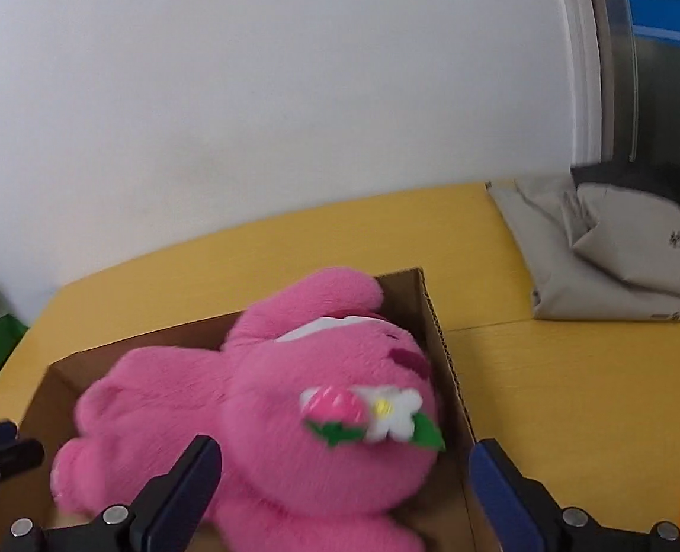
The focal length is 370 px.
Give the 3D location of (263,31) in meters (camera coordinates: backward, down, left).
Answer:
(-0.522, -0.434, 0.130)

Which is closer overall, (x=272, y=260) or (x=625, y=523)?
(x=625, y=523)

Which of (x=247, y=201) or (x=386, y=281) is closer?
(x=386, y=281)

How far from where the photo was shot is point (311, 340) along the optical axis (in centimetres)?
20.2

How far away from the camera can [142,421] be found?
198 millimetres

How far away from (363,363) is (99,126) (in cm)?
75.5

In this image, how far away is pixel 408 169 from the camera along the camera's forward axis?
668 millimetres

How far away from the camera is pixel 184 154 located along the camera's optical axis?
64.8 cm

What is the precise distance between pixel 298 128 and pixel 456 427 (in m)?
0.579

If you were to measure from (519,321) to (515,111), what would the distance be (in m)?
0.462

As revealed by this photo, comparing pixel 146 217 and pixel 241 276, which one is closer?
pixel 241 276

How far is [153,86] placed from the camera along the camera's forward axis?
56.1 centimetres

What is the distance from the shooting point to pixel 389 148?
64.6 centimetres

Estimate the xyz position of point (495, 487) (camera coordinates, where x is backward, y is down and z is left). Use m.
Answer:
(-0.082, 0.057, -0.044)

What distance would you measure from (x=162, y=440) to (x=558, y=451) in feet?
0.934

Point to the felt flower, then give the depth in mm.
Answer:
(377, 410), 144 mm

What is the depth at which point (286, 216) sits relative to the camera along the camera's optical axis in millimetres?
711

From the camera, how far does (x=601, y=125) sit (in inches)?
22.00
